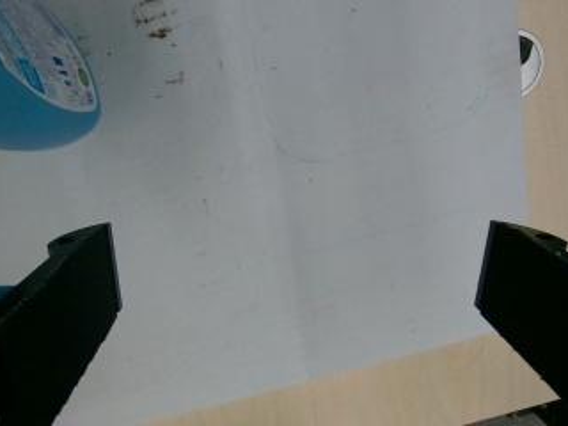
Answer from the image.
| depth of the point at 251,157 | 30 cm |
| depth of the point at 489,201 | 34 cm |
| straight-line distance the point at 135,87 to the point at 536,63 | 33 cm |
| viewer distance to the point at 403,357 | 39 cm |
| distance from camera to the point at 536,63 | 34 cm |
